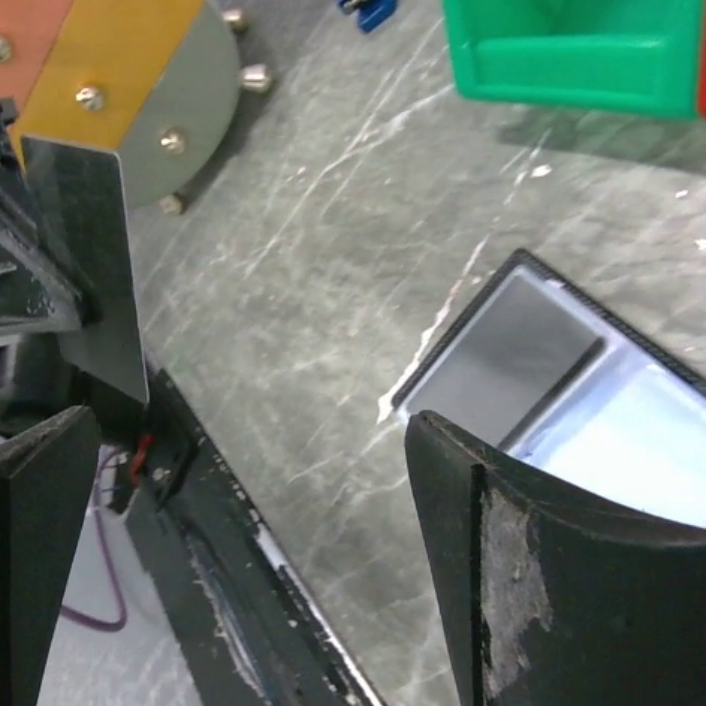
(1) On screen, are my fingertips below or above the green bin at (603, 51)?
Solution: below
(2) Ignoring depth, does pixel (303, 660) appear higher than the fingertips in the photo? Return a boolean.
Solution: false
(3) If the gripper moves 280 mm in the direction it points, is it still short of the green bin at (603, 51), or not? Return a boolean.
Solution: false
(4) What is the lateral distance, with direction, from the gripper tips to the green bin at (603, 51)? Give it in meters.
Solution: 0.130 right
